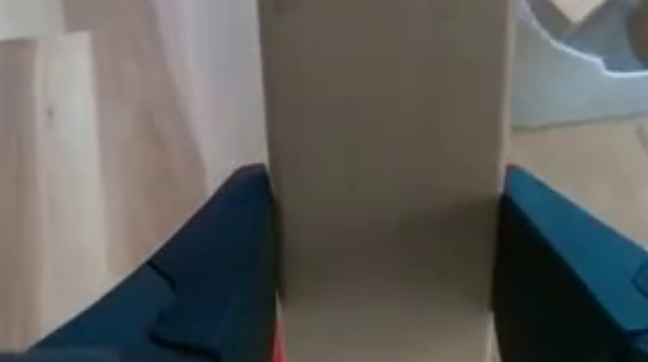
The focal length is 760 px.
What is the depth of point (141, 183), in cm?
32.8
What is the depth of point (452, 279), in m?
0.102
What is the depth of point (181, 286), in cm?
7.0
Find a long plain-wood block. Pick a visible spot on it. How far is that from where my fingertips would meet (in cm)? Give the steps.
Where the fingertips would meet: pixel (377, 199), depth ~ 10.9 cm
Long plain-wood block: pixel (384, 10), depth ~ 8.9 cm
Ahead = object depth - fingertip depth = 8.9 - 10.9 = -2.0 cm
Right of the fingertips ~ -0.1 cm
Down from the fingertips ~ -2.6 cm
Straight-line distance = sqrt(ahead**2 + right**2 + down**2) = sqrt((-2.0)**2 + (-0.1)**2 + (-2.6)**2) = 3.3 cm
